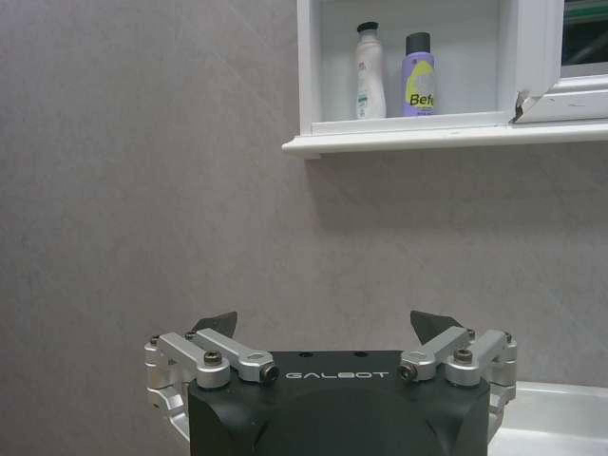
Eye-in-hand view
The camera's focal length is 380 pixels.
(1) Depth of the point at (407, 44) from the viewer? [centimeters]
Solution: Around 53.5cm.
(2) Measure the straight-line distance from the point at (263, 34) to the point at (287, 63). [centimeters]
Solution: Somewhere around 6.5cm.
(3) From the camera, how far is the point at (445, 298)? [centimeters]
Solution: Depth: 59.9cm.
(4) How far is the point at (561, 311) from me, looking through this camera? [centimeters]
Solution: It's roughly 56.3cm from the lens.
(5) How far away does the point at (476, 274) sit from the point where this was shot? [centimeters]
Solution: That's 58.4cm.
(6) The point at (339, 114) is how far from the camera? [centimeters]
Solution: Around 61.0cm.
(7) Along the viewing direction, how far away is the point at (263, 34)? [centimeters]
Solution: The camera is 62.7cm from the point at (263, 34).
